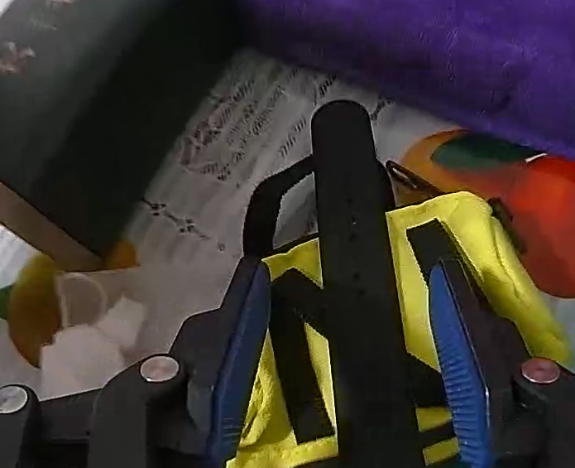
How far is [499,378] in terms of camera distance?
0.249 ft

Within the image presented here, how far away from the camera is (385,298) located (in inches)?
5.02

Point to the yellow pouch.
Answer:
[418,301]

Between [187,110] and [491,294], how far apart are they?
133 millimetres

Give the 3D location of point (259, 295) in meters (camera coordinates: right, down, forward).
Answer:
(-0.006, 0.013, 0.110)

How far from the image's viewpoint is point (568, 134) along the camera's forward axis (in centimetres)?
15.3

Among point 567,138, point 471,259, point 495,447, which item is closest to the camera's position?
point 495,447

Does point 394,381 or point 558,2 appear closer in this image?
point 394,381

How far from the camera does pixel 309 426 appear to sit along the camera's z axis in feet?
0.413

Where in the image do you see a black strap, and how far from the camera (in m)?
[365,284], 0.131 m

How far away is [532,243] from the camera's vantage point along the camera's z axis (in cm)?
15.7

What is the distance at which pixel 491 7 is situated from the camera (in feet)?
0.628

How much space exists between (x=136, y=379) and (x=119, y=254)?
0.384 ft

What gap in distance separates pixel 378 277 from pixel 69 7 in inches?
5.42

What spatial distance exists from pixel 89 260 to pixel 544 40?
0.198m

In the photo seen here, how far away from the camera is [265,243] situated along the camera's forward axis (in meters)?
0.169

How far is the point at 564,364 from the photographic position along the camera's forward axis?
0.117 metres

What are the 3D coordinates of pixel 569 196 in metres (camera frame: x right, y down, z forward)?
(0.098, -0.010, 0.159)

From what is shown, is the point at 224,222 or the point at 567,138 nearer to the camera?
the point at 567,138
